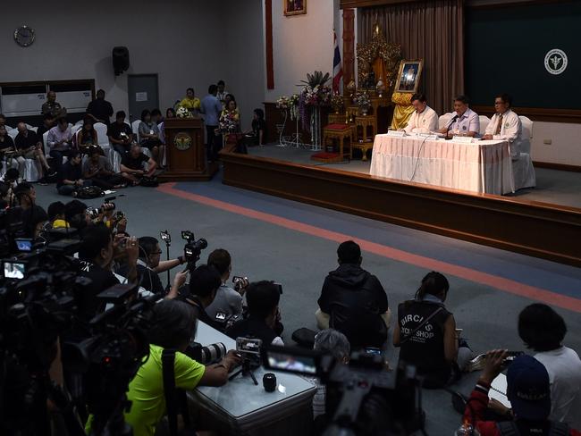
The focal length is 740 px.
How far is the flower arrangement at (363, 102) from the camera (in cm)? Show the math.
Endpoints: (360, 92), (366, 114)
True size ≈ 34.7 cm
Size in pixels = √((366 − 360)² + (114 − 92)²) = 23 px
Distance = focal length × true size / size in pixels = 740 × 34.7 / 23 = 1116.4 cm
